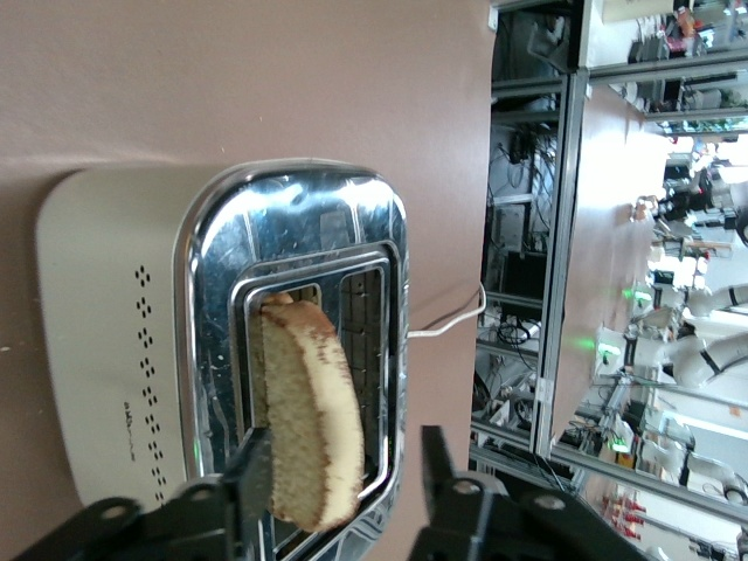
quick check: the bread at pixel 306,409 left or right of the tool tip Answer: left
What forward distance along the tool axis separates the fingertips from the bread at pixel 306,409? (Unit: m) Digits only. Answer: 0.014
